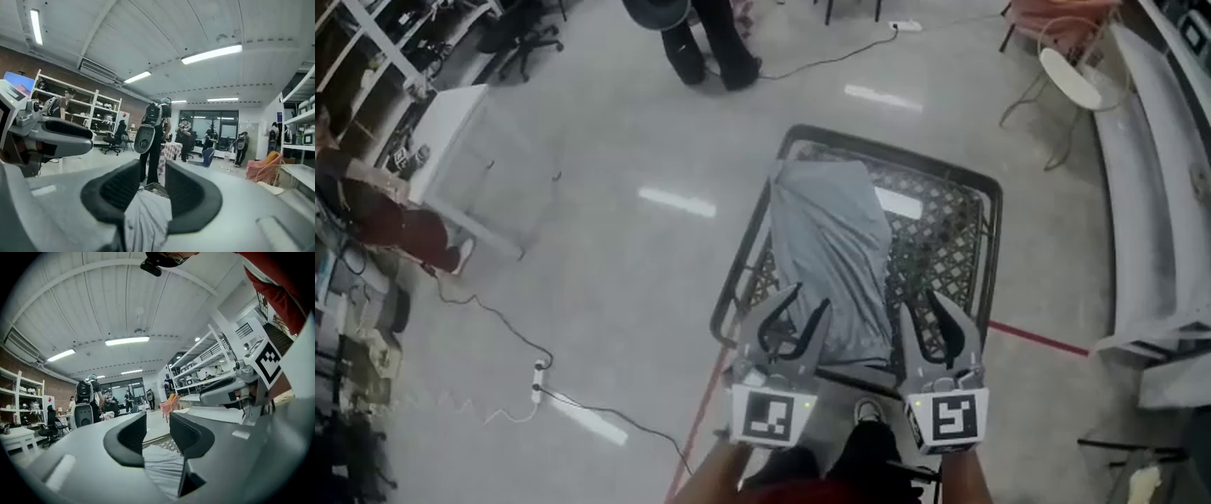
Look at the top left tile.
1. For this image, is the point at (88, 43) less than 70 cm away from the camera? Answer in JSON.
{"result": false}
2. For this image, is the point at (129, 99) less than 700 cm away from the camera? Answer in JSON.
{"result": true}
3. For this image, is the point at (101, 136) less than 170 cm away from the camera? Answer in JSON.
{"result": false}
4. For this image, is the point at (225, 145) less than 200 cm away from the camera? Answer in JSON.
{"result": false}
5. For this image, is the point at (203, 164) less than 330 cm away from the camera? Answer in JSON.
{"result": true}
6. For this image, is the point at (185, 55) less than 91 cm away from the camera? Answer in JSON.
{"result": false}
